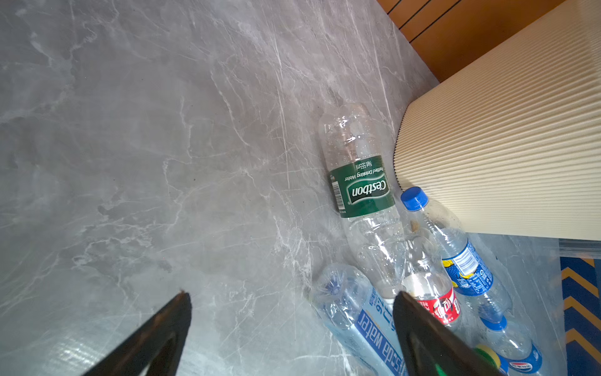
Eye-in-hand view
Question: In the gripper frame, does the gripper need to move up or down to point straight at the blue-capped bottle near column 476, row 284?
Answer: down

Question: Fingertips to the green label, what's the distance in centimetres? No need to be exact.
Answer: 16 cm

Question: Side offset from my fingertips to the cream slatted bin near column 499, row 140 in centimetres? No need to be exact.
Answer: right 23 cm

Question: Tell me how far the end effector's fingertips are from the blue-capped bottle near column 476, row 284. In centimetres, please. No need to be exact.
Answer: 34 cm

